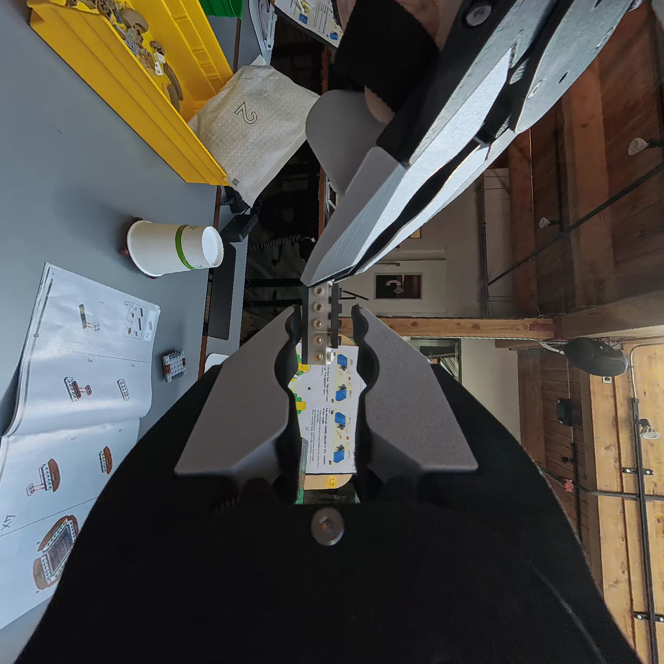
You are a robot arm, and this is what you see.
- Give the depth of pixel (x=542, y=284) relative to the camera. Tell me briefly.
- Around 384.7 centimeters.
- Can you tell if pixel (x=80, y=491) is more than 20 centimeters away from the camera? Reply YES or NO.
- YES.
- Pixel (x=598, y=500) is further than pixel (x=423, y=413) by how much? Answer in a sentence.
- Depth difference is 244.9 centimeters.
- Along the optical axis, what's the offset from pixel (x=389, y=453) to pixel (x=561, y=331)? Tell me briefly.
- About 256.2 centimeters further away.
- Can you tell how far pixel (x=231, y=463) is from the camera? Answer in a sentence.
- That's 6.4 centimeters.
